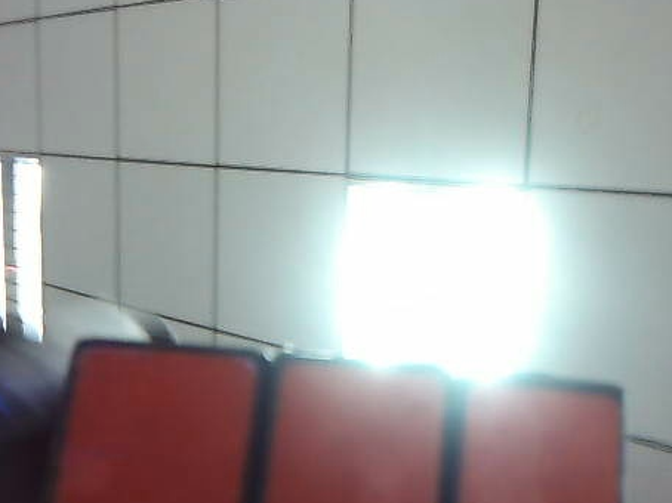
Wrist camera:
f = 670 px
the spot at pixel (x=589, y=108) depth from viewpoint (meters) = 1.48
the spot at pixel (x=170, y=169) camera distance (meters) = 2.53
distance from camera to the spot at pixel (x=52, y=286) (meters) = 3.19
camera depth of the spot at pixel (x=222, y=151) (meters) = 2.33
distance the spot at pixel (x=107, y=2) to the spot at pixel (x=253, y=111) (meters) = 0.86
the spot at pixel (x=52, y=286) ↔ the spot at pixel (x=222, y=151) distance (meters) = 1.32
range delta the spot at pixel (x=107, y=2) minus the spot at pixel (x=253, y=111) (meters) = 0.39
